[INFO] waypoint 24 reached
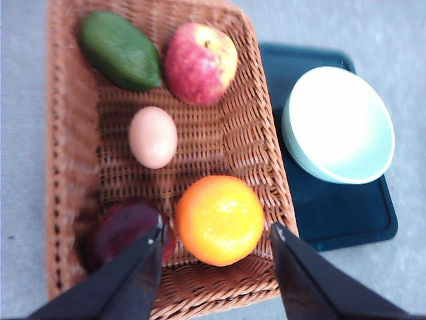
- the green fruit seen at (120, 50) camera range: 269 mm
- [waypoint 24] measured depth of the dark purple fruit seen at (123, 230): 218 mm
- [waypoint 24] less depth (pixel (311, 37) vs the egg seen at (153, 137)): the egg seen at (153, 137)
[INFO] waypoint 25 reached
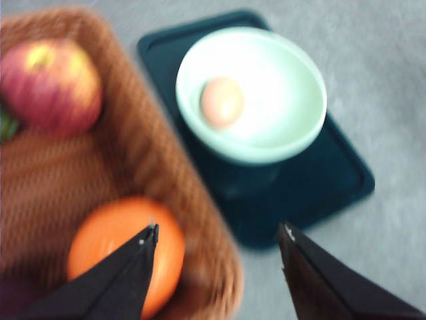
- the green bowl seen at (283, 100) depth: 324 mm
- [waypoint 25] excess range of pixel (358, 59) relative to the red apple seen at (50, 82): 178 mm
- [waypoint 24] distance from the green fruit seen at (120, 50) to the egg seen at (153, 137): 82 mm
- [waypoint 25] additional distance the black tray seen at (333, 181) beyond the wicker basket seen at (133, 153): 53 mm
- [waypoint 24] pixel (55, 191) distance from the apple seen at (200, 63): 157 mm
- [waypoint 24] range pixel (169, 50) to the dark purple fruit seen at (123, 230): 167 mm
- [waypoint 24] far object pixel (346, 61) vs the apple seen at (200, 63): pixel (346, 61)
